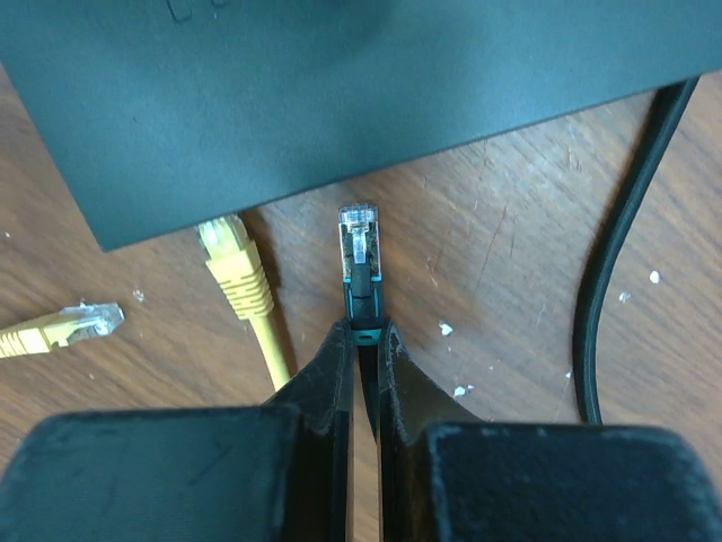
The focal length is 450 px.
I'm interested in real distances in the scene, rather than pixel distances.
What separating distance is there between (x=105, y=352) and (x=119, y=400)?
2.1 centimetres

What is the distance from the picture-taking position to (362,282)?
0.128 metres

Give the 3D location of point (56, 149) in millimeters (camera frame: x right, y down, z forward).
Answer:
(-79, -32, 110)

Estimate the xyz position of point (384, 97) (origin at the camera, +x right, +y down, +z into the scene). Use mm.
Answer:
(3, -41, 101)

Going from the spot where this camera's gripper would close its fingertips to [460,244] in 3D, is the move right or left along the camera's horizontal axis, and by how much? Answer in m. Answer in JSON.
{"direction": "right", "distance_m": 0.030}

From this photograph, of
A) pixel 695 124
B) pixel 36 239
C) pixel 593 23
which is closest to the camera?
pixel 593 23

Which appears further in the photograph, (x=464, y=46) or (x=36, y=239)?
(x=36, y=239)

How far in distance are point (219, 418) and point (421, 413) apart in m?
0.049

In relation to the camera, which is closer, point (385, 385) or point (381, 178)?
point (385, 385)

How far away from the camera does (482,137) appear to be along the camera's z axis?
0.340 feet

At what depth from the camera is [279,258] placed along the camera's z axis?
0.474ft

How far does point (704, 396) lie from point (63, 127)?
0.702ft

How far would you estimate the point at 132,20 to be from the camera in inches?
3.88

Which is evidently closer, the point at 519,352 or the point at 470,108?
the point at 470,108

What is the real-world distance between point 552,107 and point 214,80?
7.8 centimetres

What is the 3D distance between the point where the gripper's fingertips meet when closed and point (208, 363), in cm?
6.0

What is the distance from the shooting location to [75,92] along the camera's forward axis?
105 millimetres

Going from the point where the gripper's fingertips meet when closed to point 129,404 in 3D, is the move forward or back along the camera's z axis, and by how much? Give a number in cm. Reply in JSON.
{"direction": "forward", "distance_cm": 2.1}

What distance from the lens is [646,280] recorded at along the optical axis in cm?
14.0

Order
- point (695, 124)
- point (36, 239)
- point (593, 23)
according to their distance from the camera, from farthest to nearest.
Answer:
point (36, 239) > point (695, 124) > point (593, 23)

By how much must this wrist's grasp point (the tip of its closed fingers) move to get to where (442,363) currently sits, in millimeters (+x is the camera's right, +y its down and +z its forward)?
(27, 12, 6)

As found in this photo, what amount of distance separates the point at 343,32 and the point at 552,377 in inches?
5.00

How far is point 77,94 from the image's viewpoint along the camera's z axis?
0.345ft

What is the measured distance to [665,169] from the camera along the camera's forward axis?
0.127 metres

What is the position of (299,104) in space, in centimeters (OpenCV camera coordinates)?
(-1.6, -4.0, 10.3)

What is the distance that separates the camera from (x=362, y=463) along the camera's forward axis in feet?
0.574

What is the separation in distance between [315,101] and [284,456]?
8.7cm
